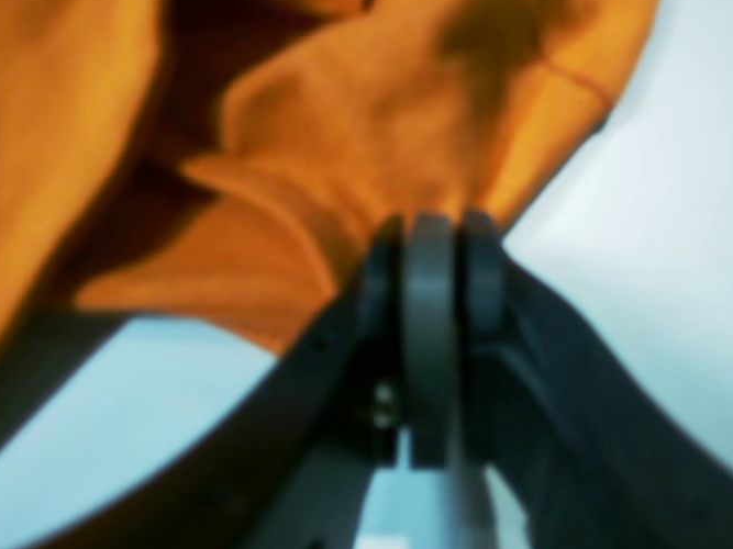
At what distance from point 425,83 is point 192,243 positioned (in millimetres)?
54

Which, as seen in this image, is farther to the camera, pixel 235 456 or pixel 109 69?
pixel 109 69

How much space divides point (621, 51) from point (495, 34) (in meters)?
0.032

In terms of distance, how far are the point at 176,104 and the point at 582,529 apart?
0.106 meters

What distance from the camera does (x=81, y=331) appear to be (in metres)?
0.120

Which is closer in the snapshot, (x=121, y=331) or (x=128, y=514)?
(x=128, y=514)

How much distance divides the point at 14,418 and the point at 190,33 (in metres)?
0.082

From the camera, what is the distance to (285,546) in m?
0.064

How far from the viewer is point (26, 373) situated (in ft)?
0.393

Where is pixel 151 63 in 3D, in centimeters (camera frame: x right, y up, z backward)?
(-3.9, 3.9, -11.9)

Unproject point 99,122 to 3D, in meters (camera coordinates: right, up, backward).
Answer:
(-0.048, 0.028, -0.119)

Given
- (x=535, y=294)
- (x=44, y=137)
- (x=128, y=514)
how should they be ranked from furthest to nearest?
(x=44, y=137), (x=535, y=294), (x=128, y=514)

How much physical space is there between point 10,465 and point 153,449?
25 mm

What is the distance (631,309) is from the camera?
12.6 centimetres

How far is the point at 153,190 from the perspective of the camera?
123 mm

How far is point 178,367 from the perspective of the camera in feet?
0.392

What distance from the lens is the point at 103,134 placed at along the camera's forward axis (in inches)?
4.67

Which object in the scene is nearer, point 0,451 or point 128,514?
point 128,514

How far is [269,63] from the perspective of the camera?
122 mm

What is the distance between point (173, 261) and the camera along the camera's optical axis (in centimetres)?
11.9

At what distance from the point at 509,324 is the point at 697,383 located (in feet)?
0.213

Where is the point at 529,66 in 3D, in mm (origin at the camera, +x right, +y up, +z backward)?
(35, 44, -126)

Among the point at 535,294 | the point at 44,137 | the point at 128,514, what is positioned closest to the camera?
the point at 128,514
